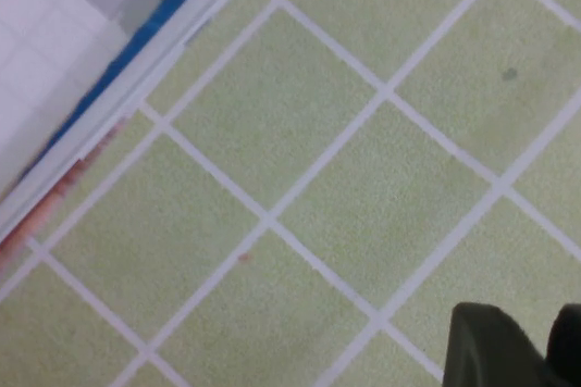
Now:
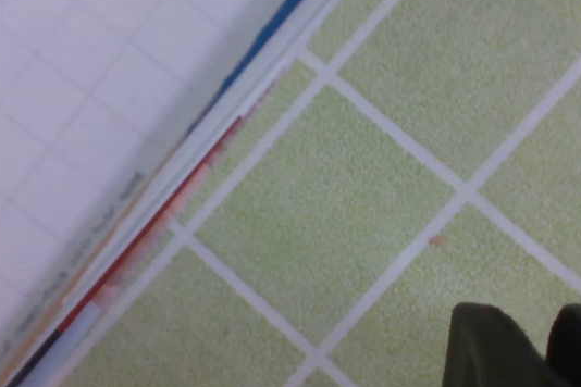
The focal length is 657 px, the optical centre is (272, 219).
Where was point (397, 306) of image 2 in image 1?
[212, 310]
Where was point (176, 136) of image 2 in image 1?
[6, 175]
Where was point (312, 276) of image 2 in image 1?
[146, 286]
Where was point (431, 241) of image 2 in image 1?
[240, 258]
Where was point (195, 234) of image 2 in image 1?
[50, 251]
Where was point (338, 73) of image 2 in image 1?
[172, 124]
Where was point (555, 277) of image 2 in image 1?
[332, 287]
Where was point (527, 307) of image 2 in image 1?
[311, 310]
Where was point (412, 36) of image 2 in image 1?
[230, 97]
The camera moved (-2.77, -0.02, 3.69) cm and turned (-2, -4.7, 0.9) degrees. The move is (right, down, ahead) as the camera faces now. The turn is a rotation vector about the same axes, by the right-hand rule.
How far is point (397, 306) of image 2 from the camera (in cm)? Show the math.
In image 1: (212, 310)
Lens distortion: small
Corrected for the turn = (212, 310) rotated by (2, 4.7, -0.9) degrees = (267, 287)
Parallax in x = 267 - 397 = -130 px
Pixels from centre = 267 - 272 = -5 px
Depth = (focal length × move right - pixels from centre × move ahead) / parallax = (657 × (-2.77) - (-5) × 3.69) / (-130) = (-1819.89 - (-18.45)) / (-130) = -1801.44 / (-130) = 13.9 cm
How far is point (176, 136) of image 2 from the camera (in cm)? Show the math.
In image 1: (6, 175)
Lens distortion: small
Corrected for the turn = (6, 175) rotated by (2, 4.7, -0.9) degrees = (65, 157)
Parallax in x = 65 - 176 = -111 px
Pixels from centre = 65 - 272 = -207 px
Depth = (focal length × move right - pixels from centre × move ahead) / parallax = (657 × (-2.77) - (-207) × 3.69) / (-111) = (-1819.89 - (-763.83)) / (-111) = -1056.06 / (-111) = 9.5 cm
